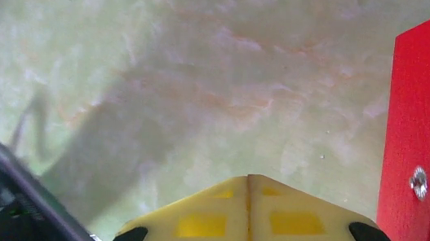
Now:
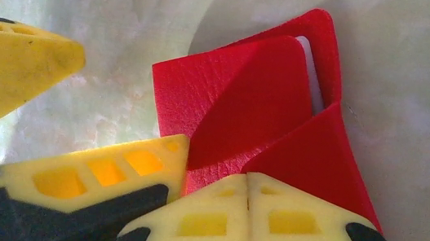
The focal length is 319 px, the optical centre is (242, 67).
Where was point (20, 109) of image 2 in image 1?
[138, 58]
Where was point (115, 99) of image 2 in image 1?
[308, 73]
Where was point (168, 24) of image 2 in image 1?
[404, 16]
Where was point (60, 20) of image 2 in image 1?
out of view
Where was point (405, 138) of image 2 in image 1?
out of view
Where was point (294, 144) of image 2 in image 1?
out of view
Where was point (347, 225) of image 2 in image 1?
on the gripper
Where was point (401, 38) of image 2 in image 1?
out of view
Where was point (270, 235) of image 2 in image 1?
on the gripper
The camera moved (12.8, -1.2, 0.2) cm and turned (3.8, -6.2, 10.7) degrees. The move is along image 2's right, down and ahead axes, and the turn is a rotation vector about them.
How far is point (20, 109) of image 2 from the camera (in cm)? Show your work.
In image 1: (138, 58)
Lens distortion: small
Corrected for the turn = (138, 58) rotated by (-3.8, 6.2, -10.7) degrees = (177, 95)
Shift in x = 177 − 20 = 157 px
Pixels from centre = 177 − 242 = -65 px
Depth = (focal length × move right − pixels from centre × move ahead) / shift = (319 × 12.8 − (-65) × 0.2) / 157 = (4083.2 − (-13)) / 157 = 4096.2 / 157 = 26.1 cm
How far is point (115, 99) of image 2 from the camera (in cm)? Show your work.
In image 1: (308, 73)
Lens distortion: small
Corrected for the turn = (308, 73) rotated by (-3.8, 6.2, -10.7) degrees = (347, 79)
Shift in x = 347 − 115 = 232 px
Pixels from centre = 347 − 242 = 105 px
Depth = (focal length × move right − pixels from centre × move ahead) / shift = (319 × 12.8 − 105 × 0.2) / 232 = (4083.2 − 21) / 232 = 4062.2 / 232 = 17.5 cm
